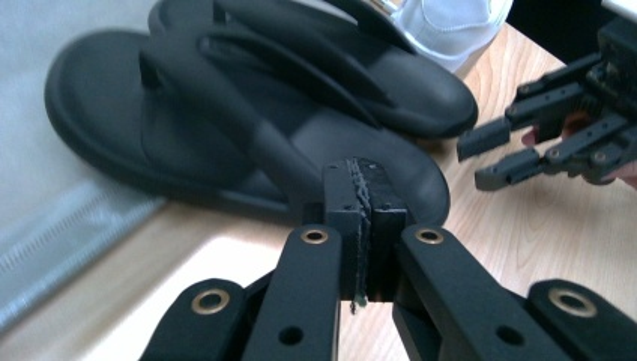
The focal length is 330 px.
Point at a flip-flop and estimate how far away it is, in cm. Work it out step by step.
Position in the image: (178, 107)
Edges: (45, 93), (410, 143)
Span in pixels = sqrt((410 - 45)^2 + (143 - 93)^2) = 368 px
True span ≈ 24.7 cm
Distance from the camera = focal length * true span / span in pixels = 330 * 24.7 / 368 = 22.1 cm
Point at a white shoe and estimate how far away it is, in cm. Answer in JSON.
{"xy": [449, 27], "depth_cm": 28.7}
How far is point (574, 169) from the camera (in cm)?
20.7
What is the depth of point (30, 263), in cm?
17.6
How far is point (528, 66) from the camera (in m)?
0.426
